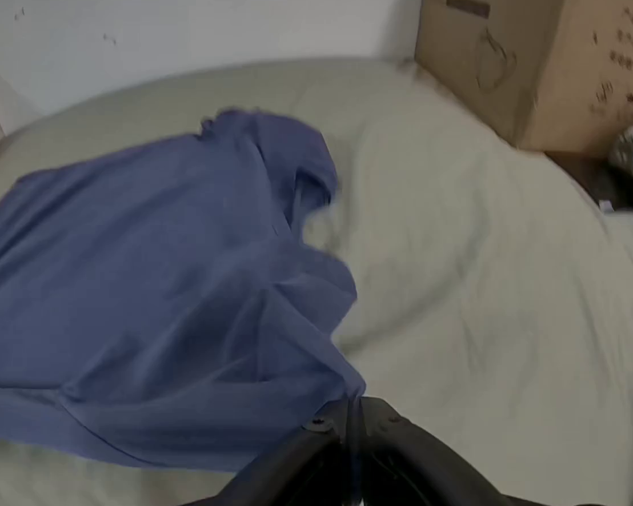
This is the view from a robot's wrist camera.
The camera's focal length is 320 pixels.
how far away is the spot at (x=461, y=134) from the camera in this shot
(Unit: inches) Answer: 19
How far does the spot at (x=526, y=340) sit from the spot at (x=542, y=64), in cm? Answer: 42
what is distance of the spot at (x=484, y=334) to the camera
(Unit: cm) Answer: 23
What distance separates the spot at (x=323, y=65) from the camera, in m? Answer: 0.75
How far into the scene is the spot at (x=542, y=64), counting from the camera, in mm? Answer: 357
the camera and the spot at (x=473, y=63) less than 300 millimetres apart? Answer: No.
